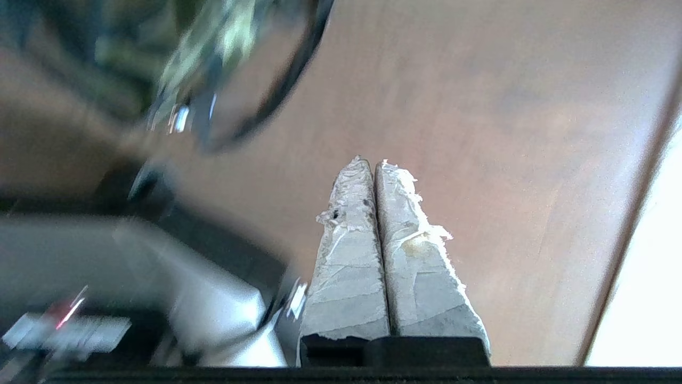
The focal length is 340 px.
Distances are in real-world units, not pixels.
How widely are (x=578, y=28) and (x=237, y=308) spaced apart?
58.1 cm

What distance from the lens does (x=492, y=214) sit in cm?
57.4

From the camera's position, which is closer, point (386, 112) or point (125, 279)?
point (125, 279)

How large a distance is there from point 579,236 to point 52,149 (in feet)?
2.913

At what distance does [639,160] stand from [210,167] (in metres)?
0.686

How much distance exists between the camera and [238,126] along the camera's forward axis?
53.7 cm

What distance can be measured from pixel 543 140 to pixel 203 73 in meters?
0.495

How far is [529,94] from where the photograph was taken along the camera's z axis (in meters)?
0.514

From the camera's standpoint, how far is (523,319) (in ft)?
2.130

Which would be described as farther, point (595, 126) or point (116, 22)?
point (595, 126)

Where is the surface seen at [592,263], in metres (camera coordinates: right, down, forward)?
(0.441, 0.122, 0.605)

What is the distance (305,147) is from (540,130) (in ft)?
1.196

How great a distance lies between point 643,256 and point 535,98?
1.175ft

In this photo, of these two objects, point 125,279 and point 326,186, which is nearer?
point 125,279

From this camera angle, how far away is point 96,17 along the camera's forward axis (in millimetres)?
345

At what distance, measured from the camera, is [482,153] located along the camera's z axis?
0.543 meters

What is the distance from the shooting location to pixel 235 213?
1.908 ft

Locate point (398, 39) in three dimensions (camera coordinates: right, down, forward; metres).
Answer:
(0.081, -0.223, 0.495)

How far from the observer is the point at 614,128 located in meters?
0.527

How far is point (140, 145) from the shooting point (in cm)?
55.0

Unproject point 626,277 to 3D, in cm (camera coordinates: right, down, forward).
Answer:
(50.9, 14.9, 61.3)
